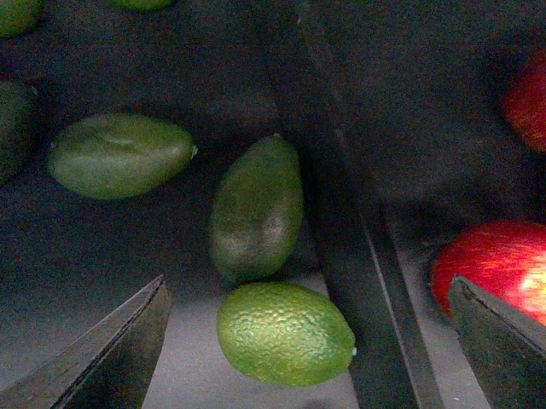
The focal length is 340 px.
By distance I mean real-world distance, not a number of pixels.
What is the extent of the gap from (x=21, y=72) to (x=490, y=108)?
37.0 centimetres

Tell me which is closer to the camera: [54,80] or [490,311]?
[490,311]

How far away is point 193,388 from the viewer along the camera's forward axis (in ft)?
0.70

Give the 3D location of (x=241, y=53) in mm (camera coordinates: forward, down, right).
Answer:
(271, -125, -26)

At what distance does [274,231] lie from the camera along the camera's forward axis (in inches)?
7.65

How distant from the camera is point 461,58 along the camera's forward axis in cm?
26.4

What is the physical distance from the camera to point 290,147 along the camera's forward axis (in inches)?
8.63

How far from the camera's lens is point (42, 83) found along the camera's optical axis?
270mm

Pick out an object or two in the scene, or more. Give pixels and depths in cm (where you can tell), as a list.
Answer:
- brighter pebbled green fruit (287, 332): 17.7 cm
- dark divider (358, 256)

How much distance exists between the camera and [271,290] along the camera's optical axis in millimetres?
190

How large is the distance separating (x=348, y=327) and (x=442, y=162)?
14.0 centimetres

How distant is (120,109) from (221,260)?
0.499ft

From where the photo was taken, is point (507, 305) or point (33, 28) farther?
point (33, 28)

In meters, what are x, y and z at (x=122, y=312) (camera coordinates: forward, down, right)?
(0.079, 0.024, -0.035)

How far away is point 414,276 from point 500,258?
5.7cm

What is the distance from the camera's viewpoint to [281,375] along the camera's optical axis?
179 mm

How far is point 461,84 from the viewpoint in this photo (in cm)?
26.0

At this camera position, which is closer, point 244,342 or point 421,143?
point 244,342
